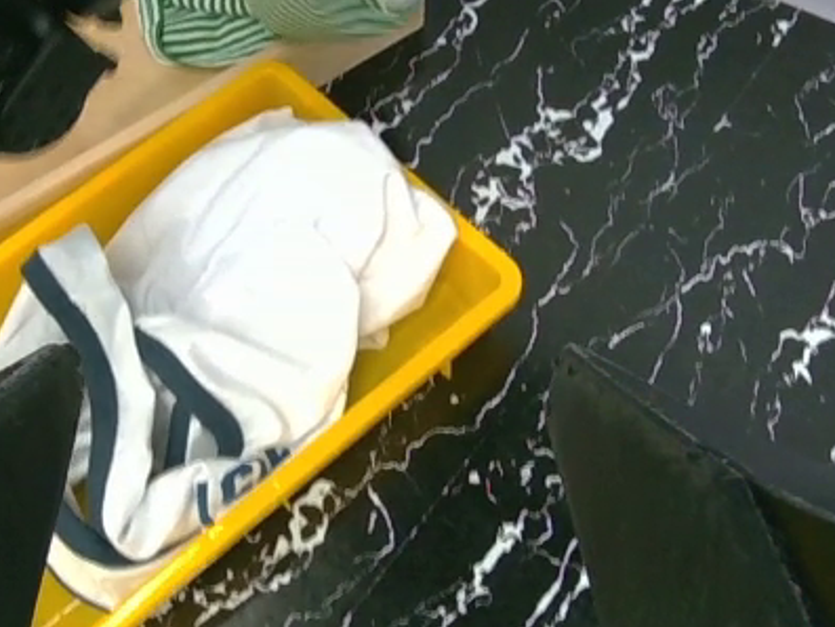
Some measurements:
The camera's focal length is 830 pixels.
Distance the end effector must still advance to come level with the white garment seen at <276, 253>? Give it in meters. 0.233 m
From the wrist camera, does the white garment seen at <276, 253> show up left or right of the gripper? left
